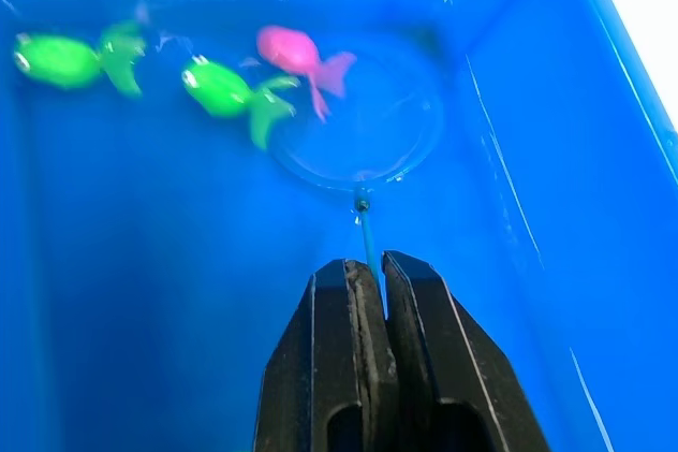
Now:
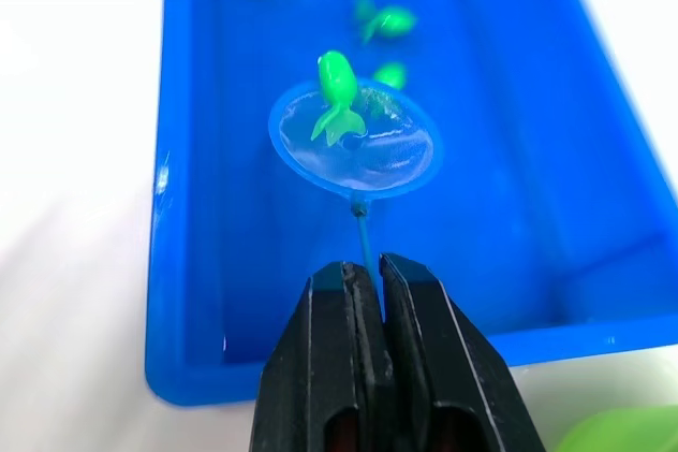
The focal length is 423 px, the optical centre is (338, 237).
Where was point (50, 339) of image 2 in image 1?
out of view
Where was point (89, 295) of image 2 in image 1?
out of view
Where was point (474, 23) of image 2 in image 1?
[462, 131]
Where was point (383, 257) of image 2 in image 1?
on the gripper
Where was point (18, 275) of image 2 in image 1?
out of view
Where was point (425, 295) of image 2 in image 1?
on the gripper
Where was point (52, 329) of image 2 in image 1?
out of view
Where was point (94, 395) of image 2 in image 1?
out of view
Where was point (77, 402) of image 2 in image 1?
out of view
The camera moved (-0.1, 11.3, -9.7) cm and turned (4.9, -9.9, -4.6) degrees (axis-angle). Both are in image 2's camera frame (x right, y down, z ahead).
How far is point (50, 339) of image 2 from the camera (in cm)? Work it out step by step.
Same point in image 1: out of view, so can't triangulate
Estimated depth ≈ 18.2 cm
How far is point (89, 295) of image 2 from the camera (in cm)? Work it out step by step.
Same point in image 1: out of view, so can't triangulate
Estimated depth ≈ 19.1 cm
